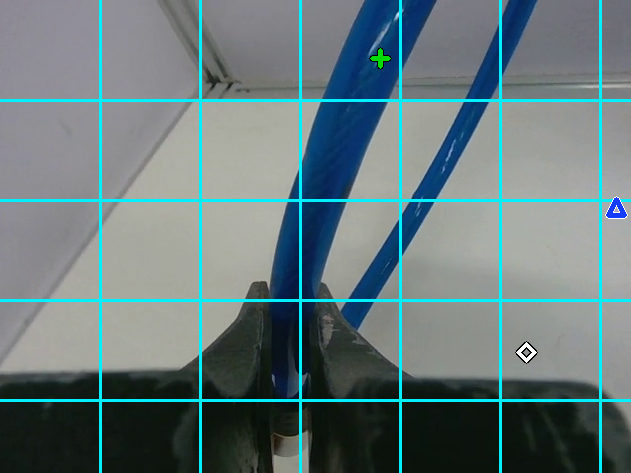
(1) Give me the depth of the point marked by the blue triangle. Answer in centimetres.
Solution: Close to 28.8 centimeters.
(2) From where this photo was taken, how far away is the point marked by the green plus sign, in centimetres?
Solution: Roughly 8.1 centimeters.
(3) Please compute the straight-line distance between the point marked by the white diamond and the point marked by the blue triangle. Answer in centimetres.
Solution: I'd say 12.0 centimeters.
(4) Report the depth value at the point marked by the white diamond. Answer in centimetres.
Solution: 25.6 centimeters or so.
